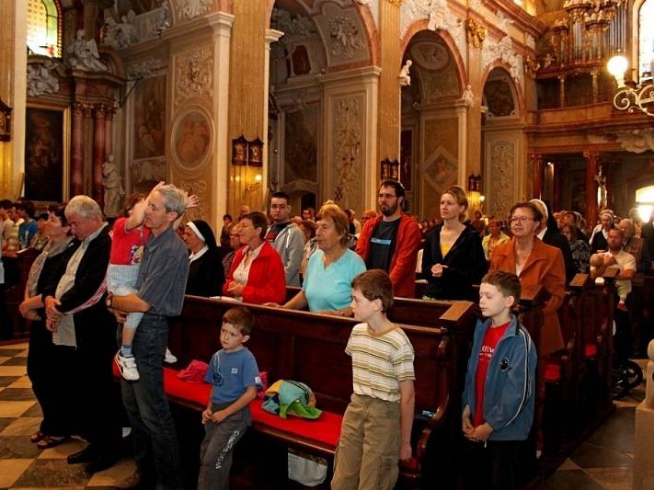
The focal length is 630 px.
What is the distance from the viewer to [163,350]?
11.8 feet

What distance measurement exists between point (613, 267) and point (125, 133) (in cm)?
1321

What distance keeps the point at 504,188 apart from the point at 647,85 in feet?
42.8

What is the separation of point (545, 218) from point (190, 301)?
2.90 meters

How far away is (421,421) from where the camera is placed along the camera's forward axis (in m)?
3.35

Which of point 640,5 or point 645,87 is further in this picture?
point 640,5

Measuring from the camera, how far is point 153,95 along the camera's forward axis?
15226mm

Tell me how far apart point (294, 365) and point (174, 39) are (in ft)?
35.0

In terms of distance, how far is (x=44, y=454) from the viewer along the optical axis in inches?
174

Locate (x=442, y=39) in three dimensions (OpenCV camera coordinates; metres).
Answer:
(3.32, -5.88, 18.10)

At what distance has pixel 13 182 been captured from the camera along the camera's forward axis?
33.1ft

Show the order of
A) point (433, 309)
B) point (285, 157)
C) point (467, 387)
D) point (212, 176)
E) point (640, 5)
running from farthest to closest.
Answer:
point (640, 5), point (285, 157), point (212, 176), point (433, 309), point (467, 387)

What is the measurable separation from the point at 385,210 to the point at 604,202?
20961 mm

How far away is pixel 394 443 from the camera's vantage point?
2.92m

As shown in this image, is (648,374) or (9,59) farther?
(9,59)

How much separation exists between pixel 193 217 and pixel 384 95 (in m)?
6.11

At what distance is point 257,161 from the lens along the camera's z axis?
12.4m

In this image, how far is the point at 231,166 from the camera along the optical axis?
12.0 metres

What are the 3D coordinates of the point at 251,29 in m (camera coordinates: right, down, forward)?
(-1.46, -4.17, 12.17)

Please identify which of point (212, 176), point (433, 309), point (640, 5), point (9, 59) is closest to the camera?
point (433, 309)

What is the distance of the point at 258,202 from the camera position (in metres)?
12.6

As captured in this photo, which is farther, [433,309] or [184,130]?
[184,130]

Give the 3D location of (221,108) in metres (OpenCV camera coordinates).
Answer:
(-2.00, -2.59, 11.88)
